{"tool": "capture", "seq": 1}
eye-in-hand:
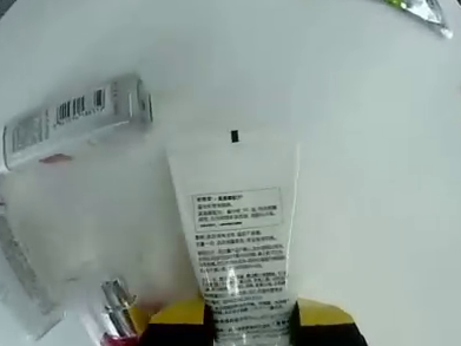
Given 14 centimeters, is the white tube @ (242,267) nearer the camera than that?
yep
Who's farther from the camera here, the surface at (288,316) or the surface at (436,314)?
the surface at (436,314)
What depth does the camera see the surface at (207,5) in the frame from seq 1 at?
~12.7 centimeters
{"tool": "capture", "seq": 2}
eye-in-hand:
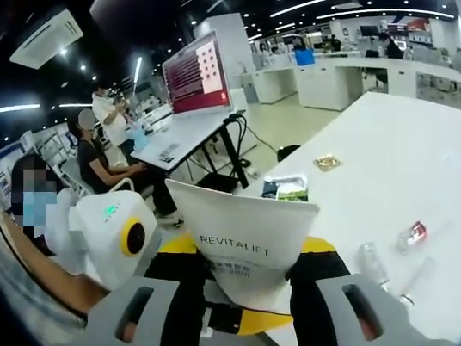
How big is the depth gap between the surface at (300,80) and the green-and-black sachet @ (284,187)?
~207.9 centimeters
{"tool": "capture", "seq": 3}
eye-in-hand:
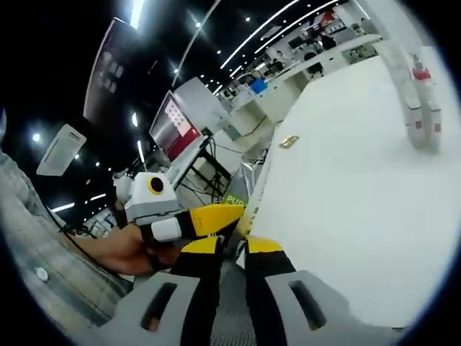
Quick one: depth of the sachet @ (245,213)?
~10.7 centimeters
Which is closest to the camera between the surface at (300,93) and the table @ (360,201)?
the table @ (360,201)
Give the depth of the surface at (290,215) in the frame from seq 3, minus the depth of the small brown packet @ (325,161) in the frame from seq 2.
-19.6 centimeters
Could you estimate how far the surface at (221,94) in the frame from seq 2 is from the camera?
~47.1 centimeters
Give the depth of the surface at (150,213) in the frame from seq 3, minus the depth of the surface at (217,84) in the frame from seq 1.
4.3 centimeters
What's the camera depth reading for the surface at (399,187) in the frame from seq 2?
~28.0 centimeters
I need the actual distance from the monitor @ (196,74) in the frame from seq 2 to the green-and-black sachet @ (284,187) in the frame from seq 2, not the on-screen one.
~42.6 centimeters
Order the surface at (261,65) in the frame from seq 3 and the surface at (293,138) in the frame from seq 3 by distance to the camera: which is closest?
the surface at (293,138) in the frame from seq 3
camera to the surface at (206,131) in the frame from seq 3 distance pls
~456.4 centimeters
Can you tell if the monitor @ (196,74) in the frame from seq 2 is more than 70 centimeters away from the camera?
nope
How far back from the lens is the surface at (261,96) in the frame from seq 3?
~264.6 centimeters
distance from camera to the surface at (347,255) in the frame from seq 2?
~24.1 centimeters
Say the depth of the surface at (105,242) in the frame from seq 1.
~11.7 centimeters
